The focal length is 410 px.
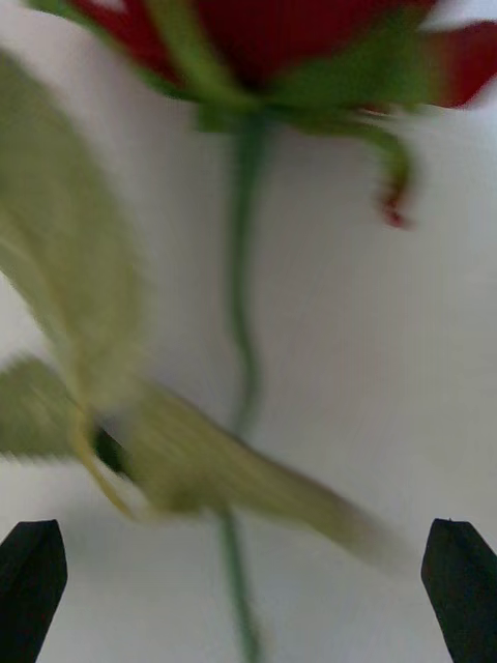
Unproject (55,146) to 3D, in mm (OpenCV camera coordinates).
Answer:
(-43, -42, 92)

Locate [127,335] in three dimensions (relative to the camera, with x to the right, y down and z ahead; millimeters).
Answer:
(-30, 1, 101)

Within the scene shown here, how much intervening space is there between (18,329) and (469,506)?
0.473 ft

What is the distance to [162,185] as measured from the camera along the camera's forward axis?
98 mm

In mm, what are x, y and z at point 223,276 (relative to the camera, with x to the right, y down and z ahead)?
(-6, -14, 104)

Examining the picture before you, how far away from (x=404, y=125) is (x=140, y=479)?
4.62 inches

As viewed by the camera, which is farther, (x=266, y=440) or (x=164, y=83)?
(x=266, y=440)

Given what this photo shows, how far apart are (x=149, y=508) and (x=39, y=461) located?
31 millimetres

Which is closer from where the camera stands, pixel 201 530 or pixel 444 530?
pixel 444 530

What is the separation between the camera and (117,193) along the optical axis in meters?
0.097

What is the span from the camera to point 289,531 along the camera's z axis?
121mm

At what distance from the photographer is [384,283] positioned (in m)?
0.113

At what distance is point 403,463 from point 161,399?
0.076 metres

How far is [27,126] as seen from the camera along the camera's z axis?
9.0 cm

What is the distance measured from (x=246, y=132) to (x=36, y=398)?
0.084m

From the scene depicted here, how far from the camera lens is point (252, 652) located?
0.125 m

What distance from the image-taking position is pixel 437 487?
128 millimetres

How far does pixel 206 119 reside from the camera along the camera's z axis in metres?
0.097

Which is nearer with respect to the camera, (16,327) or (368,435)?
(16,327)

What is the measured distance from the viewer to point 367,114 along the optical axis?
103 mm
